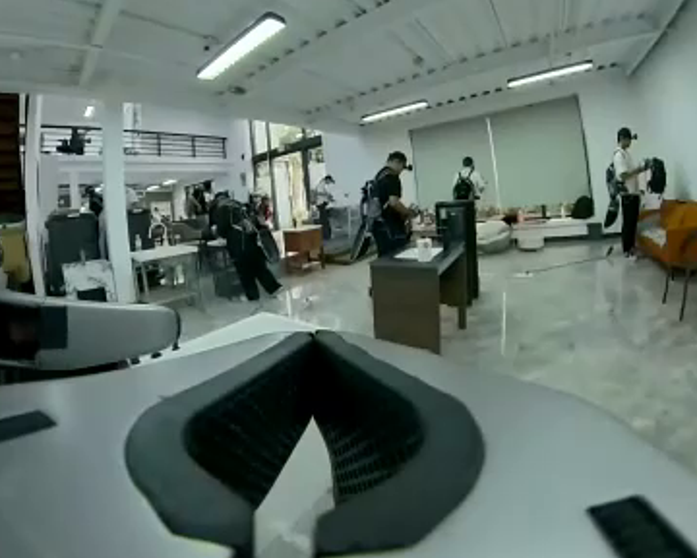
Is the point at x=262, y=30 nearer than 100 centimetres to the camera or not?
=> no
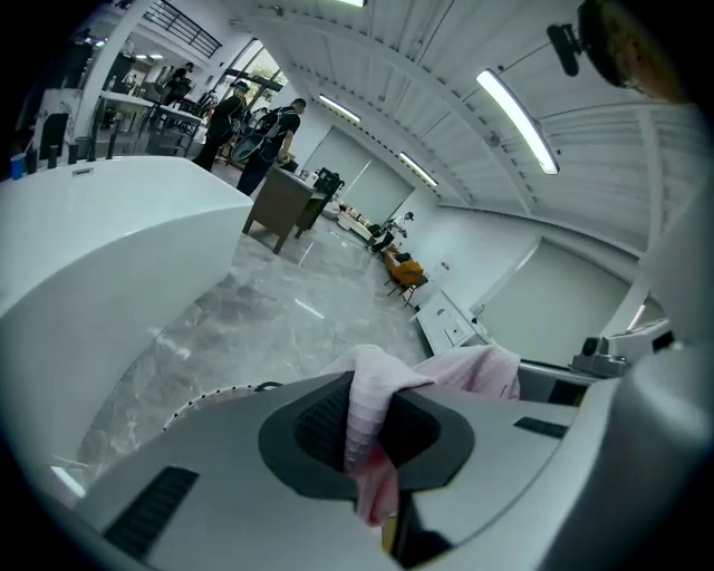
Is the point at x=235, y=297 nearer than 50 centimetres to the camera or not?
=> no
